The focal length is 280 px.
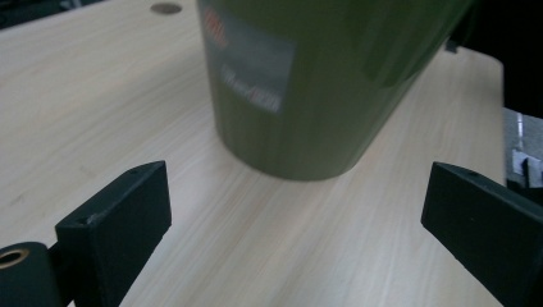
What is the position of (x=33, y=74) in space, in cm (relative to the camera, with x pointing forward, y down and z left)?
(30.5, -8.8, 26.3)

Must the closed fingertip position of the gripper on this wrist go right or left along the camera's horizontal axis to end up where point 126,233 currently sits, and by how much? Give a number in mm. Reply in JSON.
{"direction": "left", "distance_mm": 45}

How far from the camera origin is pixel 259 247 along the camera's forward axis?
20.4 centimetres

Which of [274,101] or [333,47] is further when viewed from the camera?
[274,101]

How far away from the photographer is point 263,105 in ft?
0.614

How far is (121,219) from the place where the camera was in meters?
0.065

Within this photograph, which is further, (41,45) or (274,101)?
(41,45)

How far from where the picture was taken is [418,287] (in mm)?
200

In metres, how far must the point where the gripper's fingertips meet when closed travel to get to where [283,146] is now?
0.099

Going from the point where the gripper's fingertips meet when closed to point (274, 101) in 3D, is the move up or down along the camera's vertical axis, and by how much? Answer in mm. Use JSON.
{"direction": "up", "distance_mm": 41}

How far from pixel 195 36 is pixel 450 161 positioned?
36.5 centimetres

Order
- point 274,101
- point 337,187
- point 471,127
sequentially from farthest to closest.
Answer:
point 471,127
point 337,187
point 274,101

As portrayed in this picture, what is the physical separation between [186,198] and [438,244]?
0.207 m

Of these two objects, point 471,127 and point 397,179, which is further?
point 471,127

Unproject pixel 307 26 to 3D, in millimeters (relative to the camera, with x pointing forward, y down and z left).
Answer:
(136, -63, -18)

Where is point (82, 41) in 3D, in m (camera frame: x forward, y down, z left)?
(0.362, -0.148, 0.248)

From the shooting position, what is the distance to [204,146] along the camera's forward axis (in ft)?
0.863

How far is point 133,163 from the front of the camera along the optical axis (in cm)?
24.1

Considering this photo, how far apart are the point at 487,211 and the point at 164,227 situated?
0.295 feet

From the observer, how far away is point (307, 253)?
0.674 feet

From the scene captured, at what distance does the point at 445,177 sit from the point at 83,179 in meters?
0.249

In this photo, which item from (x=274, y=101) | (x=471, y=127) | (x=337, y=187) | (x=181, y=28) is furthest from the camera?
(x=181, y=28)

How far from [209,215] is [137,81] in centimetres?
19.6

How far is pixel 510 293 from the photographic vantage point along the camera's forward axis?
0.214 ft

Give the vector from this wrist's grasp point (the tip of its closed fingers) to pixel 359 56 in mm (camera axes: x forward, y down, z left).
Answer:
(35, -59, -37)

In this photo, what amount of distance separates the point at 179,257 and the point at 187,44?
302mm

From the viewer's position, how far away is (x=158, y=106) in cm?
29.3
